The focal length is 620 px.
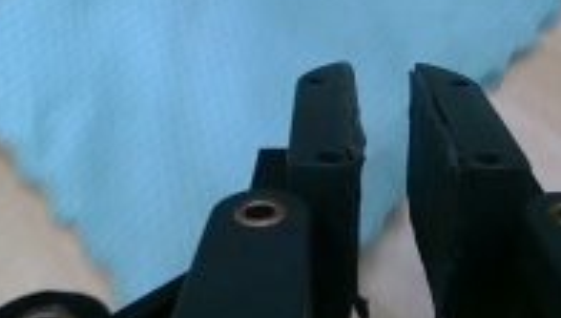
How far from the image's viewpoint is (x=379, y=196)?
0.446 ft

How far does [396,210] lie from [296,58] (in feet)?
0.166

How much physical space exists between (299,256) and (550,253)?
25 mm

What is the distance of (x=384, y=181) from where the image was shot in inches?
5.37

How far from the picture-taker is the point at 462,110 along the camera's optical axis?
0.265 ft

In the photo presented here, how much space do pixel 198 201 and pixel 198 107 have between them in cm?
2.6

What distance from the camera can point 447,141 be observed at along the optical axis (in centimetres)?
7.7

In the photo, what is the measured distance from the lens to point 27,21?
175 millimetres

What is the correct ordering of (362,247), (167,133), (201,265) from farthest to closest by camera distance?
(167,133)
(362,247)
(201,265)

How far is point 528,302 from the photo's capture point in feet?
0.223

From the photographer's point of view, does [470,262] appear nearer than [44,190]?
Yes

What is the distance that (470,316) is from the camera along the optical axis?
0.073 m

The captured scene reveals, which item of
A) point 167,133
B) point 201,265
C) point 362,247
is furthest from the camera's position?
point 167,133

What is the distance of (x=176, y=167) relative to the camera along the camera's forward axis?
0.149 metres

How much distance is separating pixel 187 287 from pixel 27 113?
116mm

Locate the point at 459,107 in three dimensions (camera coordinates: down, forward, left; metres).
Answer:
(-0.007, 0.082, -0.024)

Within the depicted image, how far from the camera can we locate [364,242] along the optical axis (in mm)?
135

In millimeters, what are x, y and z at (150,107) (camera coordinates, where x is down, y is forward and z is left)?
(-13, 159, 32)

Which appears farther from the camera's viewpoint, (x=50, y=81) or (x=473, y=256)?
(x=50, y=81)

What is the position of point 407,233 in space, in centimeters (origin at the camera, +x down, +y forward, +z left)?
(1.6, 13.5, -2.8)

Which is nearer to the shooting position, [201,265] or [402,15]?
[201,265]

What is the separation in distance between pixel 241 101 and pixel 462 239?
0.094 meters

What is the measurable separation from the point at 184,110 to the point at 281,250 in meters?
0.095
